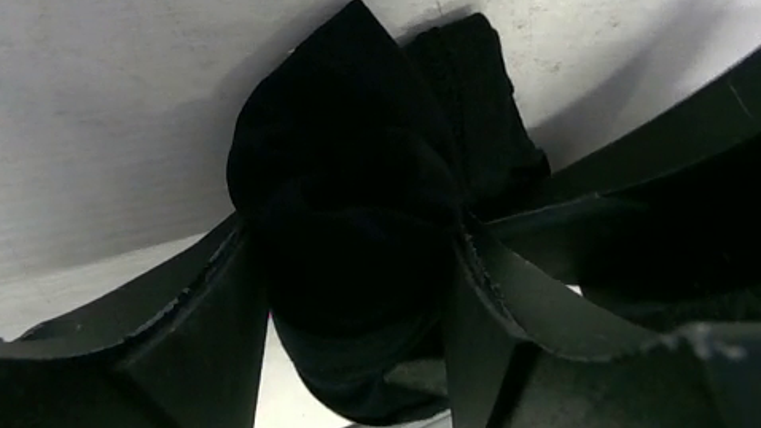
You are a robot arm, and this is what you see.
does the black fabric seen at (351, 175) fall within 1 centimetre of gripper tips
No.
